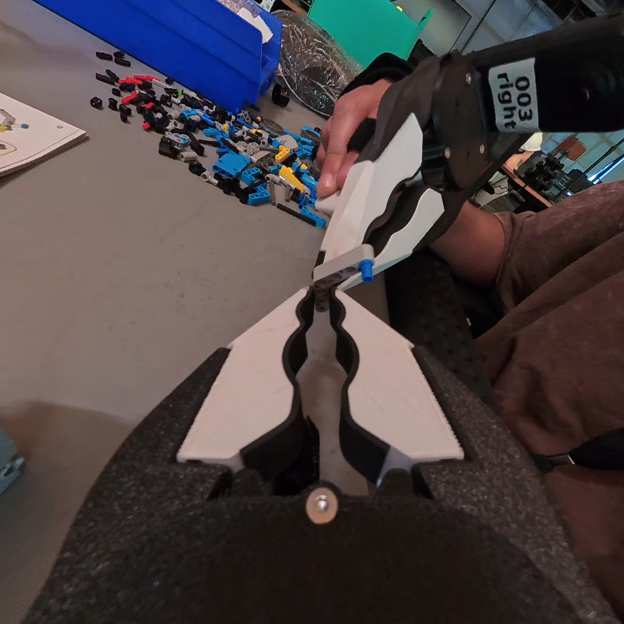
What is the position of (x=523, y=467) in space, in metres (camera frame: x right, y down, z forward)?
(0.045, 0.033, 0.059)

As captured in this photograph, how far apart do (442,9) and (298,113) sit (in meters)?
6.79

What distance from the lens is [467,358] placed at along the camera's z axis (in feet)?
0.89

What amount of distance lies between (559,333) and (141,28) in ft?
1.89

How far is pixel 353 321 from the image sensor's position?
0.351 feet

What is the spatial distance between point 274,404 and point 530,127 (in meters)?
0.21

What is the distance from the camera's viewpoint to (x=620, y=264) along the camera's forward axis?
0.834 feet

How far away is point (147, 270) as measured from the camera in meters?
0.20

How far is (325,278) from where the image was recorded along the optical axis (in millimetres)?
132

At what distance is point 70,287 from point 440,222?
0.742 ft

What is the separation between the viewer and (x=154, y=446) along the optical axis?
0.07 m

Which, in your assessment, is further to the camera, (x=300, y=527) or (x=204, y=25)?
(x=204, y=25)

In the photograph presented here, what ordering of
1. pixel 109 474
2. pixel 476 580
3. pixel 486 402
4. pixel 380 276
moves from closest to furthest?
pixel 476 580
pixel 109 474
pixel 486 402
pixel 380 276

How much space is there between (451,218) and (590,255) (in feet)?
0.63

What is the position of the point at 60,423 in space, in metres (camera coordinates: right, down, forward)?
(-0.107, 0.048, 0.130)

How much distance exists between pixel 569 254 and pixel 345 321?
343 mm

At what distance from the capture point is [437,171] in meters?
0.18

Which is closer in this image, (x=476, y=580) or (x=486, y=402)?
(x=476, y=580)

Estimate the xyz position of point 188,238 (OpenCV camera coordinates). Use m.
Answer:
(-0.095, -0.057, 0.235)

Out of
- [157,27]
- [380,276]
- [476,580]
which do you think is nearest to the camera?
[476,580]

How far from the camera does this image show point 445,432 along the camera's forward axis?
0.07m

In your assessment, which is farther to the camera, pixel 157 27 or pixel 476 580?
pixel 157 27

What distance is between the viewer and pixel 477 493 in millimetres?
55
